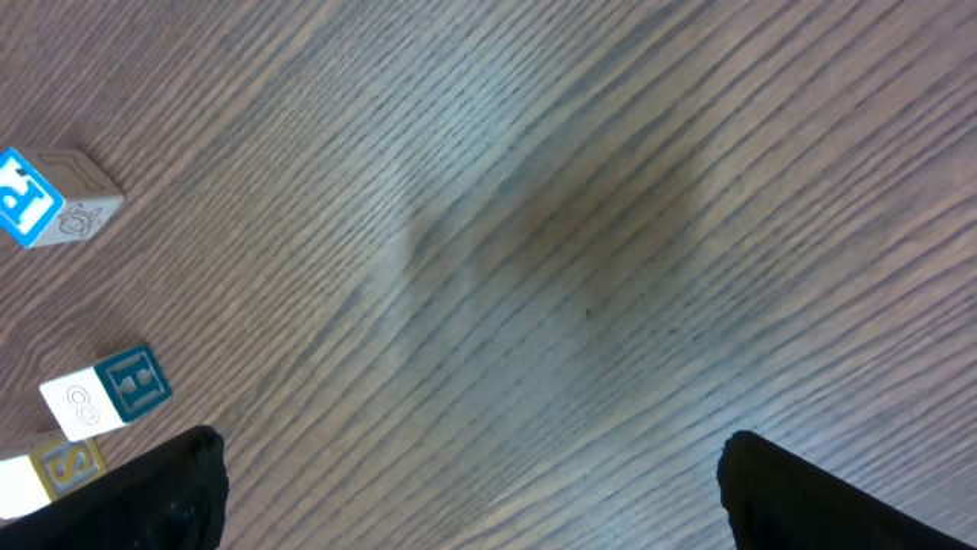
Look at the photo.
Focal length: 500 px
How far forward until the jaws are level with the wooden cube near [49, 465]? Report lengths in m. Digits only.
0.105
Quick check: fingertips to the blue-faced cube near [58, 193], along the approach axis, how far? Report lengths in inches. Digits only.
4.9
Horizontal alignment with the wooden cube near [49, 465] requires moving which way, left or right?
left
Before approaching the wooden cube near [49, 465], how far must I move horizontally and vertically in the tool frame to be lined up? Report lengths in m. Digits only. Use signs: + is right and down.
-0.212, 0.113
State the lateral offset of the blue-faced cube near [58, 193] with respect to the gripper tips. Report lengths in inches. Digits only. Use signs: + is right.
-7.0
